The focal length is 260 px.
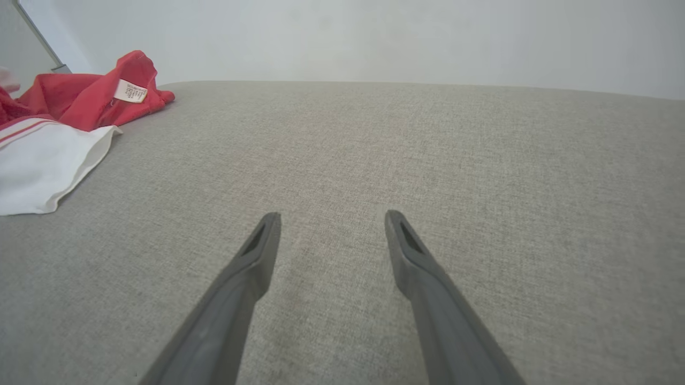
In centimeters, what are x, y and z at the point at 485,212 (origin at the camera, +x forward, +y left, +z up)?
(13.4, -7.3, 0.1)

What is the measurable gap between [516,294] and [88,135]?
1.152ft

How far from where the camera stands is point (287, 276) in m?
0.12

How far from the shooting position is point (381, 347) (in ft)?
0.32

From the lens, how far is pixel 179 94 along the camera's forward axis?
0.32m

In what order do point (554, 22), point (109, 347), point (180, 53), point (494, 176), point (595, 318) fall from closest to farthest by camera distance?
1. point (595, 318)
2. point (109, 347)
3. point (494, 176)
4. point (554, 22)
5. point (180, 53)

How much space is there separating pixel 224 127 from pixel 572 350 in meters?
0.26

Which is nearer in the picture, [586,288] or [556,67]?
[586,288]

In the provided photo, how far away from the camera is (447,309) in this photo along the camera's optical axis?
0.230ft

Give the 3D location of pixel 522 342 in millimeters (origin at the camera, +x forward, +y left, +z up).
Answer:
(92, -64, -46)

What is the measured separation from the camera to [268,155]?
194 millimetres

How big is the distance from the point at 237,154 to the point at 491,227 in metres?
0.17

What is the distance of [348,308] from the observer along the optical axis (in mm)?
110

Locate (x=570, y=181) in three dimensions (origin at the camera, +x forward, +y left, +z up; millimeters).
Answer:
(143, -126, 18)

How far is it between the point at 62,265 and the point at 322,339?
0.17m

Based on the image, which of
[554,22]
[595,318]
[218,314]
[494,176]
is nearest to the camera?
[218,314]

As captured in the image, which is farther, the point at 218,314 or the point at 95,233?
the point at 95,233

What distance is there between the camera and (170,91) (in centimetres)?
30.8

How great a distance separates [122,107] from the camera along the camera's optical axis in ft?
0.94

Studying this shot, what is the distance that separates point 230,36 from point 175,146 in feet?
1.50

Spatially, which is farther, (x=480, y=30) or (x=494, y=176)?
(x=480, y=30)

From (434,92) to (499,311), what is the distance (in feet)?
0.69

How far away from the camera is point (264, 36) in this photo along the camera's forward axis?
1.674 ft
